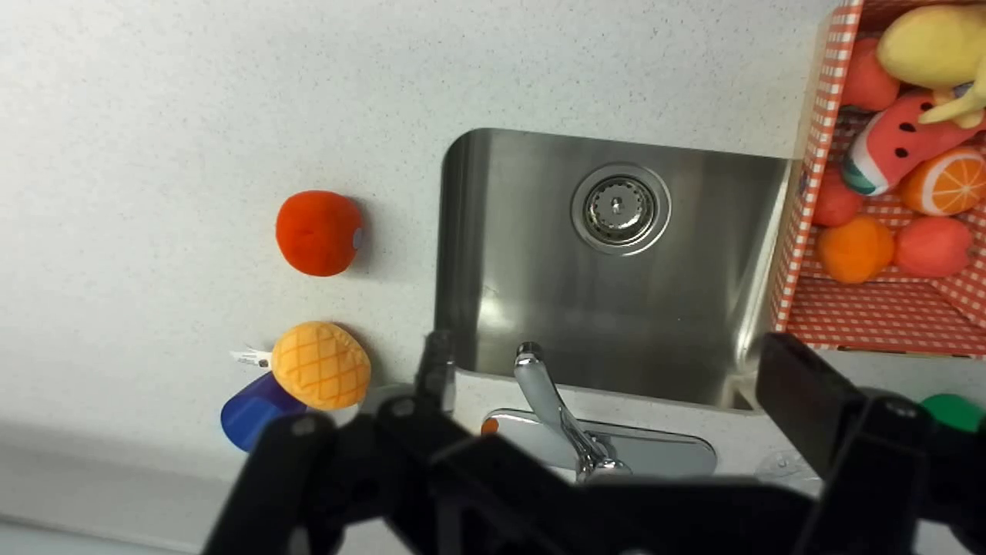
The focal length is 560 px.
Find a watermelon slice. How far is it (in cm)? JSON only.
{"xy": [898, 141], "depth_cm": 41.0}
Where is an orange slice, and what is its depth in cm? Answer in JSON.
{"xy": [943, 187], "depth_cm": 43.8}
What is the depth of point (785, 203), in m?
0.510
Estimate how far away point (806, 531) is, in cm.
7.5
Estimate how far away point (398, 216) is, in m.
0.562
